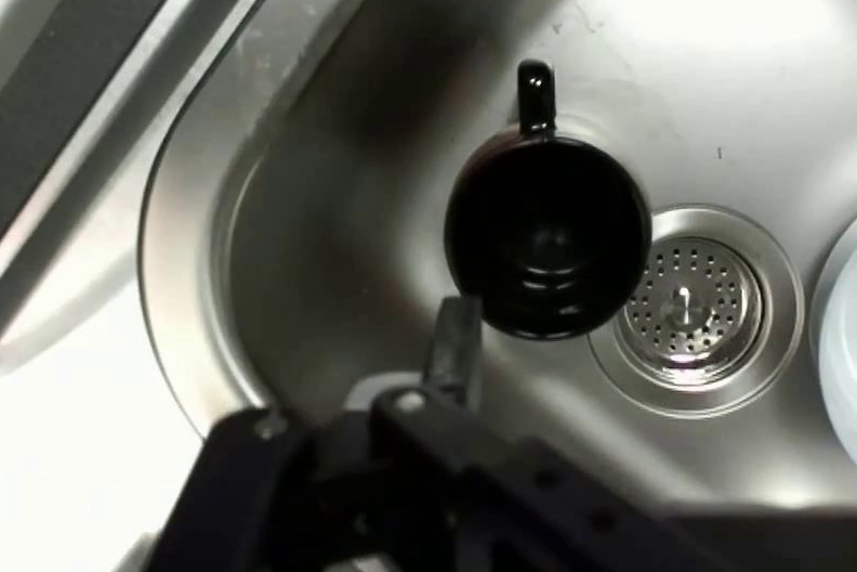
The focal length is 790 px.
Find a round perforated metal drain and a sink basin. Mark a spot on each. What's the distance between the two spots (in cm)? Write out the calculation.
Round perforated metal drain: pixel (688, 323), depth ≈ 42.0 cm
Sink basin: pixel (818, 28), depth ≈ 39.9 cm
Gap across the image ≈ 16.2 cm
Depth gap = 42.0 − 39.9 = 2.1 cm
Total distance = √(gap across the image² + depth gap²) = √(16.2² + 2.1²) = 16.3 cm
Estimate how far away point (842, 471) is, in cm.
42.5
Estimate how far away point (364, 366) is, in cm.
37.6
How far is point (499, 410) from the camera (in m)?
0.424
